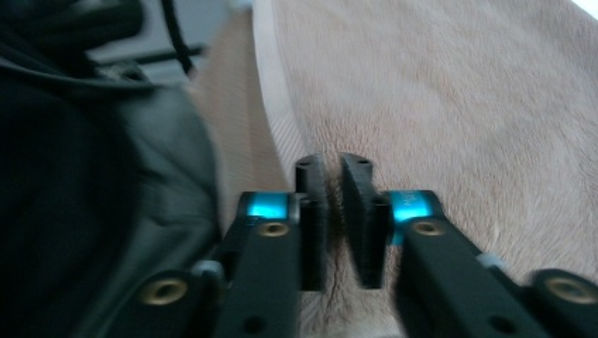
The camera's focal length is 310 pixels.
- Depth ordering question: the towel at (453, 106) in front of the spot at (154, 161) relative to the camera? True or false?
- true
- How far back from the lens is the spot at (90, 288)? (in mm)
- 235 millimetres, roughly.
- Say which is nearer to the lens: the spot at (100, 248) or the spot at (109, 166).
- The spot at (100, 248) is the nearer one.
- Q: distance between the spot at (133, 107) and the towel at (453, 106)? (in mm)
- About 350 millimetres.
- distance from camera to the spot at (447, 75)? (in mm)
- The depth is 228 millimetres.
